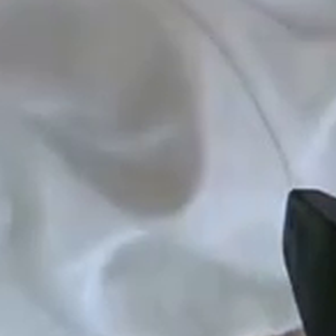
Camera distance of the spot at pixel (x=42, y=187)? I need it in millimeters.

190 millimeters

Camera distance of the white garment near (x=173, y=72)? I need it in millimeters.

190 millimeters

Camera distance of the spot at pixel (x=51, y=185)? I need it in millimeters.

190 millimeters

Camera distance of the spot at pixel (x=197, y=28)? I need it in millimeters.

188 millimeters

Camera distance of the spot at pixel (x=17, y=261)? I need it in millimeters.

192 millimeters

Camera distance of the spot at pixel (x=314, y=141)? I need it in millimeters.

199 millimeters

